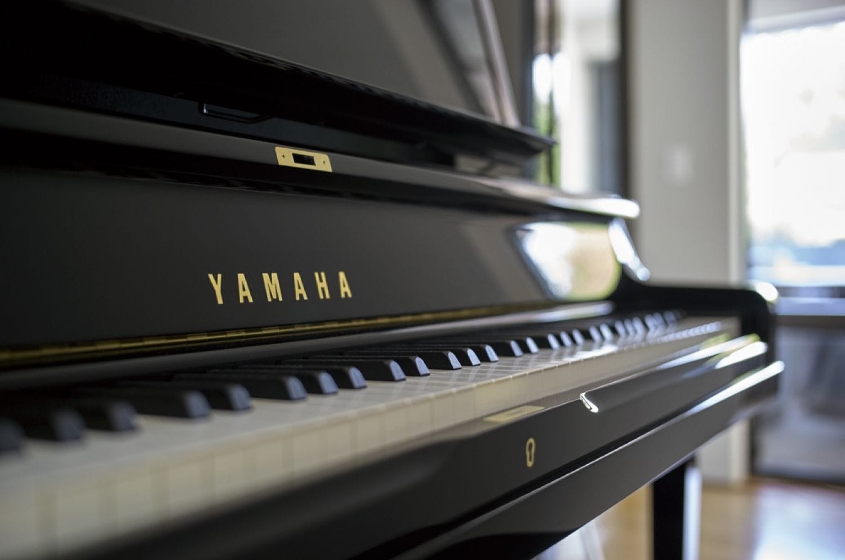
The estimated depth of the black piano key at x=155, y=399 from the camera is 62 cm.
